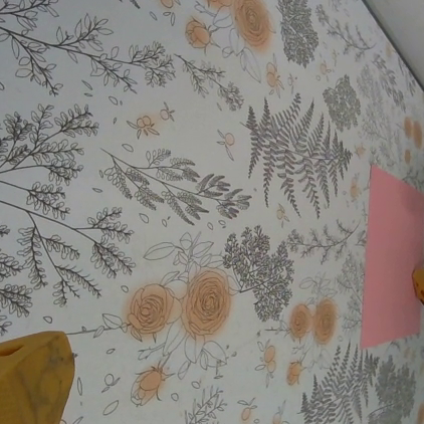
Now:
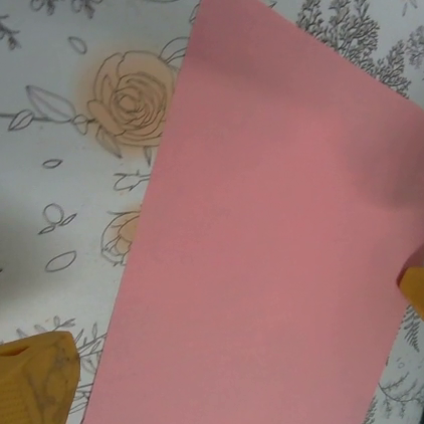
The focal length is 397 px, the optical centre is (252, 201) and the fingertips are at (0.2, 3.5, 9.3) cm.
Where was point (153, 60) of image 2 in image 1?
[157, 287]
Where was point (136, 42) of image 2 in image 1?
[149, 280]
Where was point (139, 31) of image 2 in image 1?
[150, 275]
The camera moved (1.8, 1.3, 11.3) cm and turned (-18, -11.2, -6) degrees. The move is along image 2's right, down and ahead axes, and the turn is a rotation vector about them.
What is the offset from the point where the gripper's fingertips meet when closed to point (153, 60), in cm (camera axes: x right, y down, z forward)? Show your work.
In image 1: (157, 287)
Lens distortion: small
Corrected for the turn = (157, 287) rotated by (18, 11.2, 6) degrees = (236, 154)
Parallax in y = 154 - 60 = 94 px
Pixels from centre = 154 - 201 = -47 px
Depth = (focal length * move down - pixels from centre * move ahead) / parallax = (397 * 1.3 - (-47) * 11.3) / 94 = (516.1 - (-531.1)) / 94 = 1047.2 / 94 = 11.1 cm
Right of the camera = (x - centre x) * depth / focal length = (153 - 252) * 11.1 / 397 = -2.8 cm
Down from the camera = (y - centre y) * depth / focal length = (60 - 201) * 11.1 / 397 = -3.9 cm
From the fingertips = (right, down, depth) - fingertips = (-2.8, -3.9, 11.1) - (0.2, 3.5, 9.3) = (-3.0, -7.4, 1.8) cm
If I closed now, would that point be between the fingertips? no
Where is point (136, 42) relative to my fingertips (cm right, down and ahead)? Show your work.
In image 1: (149, 280)
Lens distortion: small
Corrected for the turn = (149, 280) rotated by (18, 11.2, 6) degrees = (229, 147)
Parallax in y = 147 - 42 = 105 px
Pixels from centre = 147 - 201 = -54 px
Depth = (focal length * move down - pixels from centre * move ahead) / parallax = (397 * 1.3 - (-54) * 11.3) / 105 = (516.1 - (-610.2)) / 105 = 1126.3 / 105 = 10.7 cm
Right of the camera = (x - centre x) * depth / focal length = (136 - 252) * 10.7 / 397 = -3.1 cm
Down from the camera = (y - centre y) * depth / focal length = (42 - 201) * 10.7 / 397 = -4.3 cm
From the fingertips = (right, down, depth) - fingertips = (-3.1, -4.3, 10.7) - (0.2, 3.5, 9.3) = (-3.3, -7.8, 1.4) cm
If I closed now, would that point be between the fingertips? no
